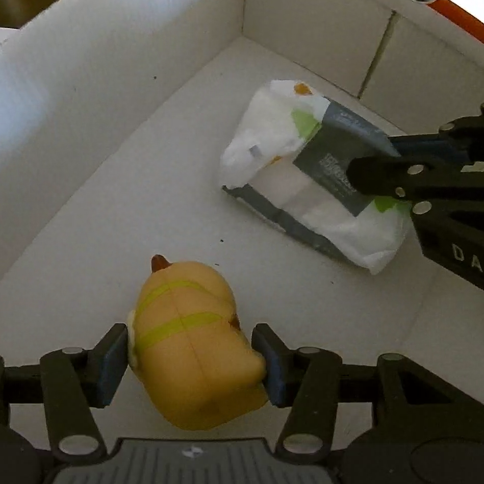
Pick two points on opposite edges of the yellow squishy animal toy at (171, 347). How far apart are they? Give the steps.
Real span ~ 4.2 cm
Edges: (131, 367), (236, 317)
Span in pixels = sqrt((236 - 131)**2 + (367 - 317)**2) = 116 px
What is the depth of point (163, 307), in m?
0.133
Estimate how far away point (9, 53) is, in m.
0.123
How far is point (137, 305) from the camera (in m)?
0.144
